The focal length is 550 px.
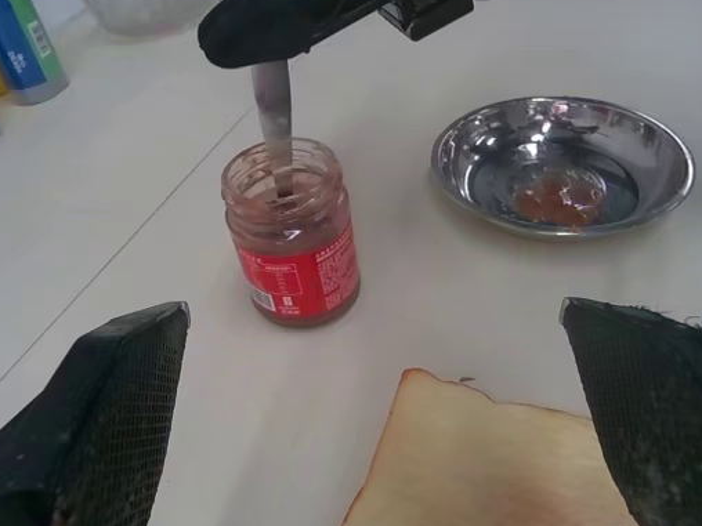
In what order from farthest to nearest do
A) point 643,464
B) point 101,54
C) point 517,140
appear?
point 101,54, point 517,140, point 643,464

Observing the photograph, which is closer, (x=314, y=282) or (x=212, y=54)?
(x=212, y=54)

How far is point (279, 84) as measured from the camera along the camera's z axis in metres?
0.214

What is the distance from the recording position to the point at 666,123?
0.369 m

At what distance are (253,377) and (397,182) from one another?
163 millimetres

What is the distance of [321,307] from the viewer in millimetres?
259

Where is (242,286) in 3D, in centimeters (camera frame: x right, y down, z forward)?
(-5.9, 1.3, 29.6)

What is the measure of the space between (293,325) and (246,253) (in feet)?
0.149

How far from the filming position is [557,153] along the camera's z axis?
346 mm

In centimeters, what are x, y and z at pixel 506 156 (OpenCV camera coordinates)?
(9.8, -6.7, 34.8)

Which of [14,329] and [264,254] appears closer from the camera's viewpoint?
[264,254]

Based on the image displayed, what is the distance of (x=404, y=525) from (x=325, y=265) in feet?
0.367

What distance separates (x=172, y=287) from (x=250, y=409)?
99 mm

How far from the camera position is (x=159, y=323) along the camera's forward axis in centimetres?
8.5

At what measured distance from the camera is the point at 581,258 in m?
0.288

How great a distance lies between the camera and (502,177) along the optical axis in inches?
13.29

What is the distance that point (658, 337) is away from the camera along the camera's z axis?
76mm

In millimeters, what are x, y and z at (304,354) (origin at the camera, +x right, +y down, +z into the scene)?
(-22, 43, 258)

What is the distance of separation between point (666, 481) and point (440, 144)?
0.284 m

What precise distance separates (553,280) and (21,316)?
29.0cm

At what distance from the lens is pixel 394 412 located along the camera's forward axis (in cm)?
21.7

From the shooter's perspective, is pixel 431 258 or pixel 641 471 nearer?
pixel 641 471

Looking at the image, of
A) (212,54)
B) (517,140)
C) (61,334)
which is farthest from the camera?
(517,140)
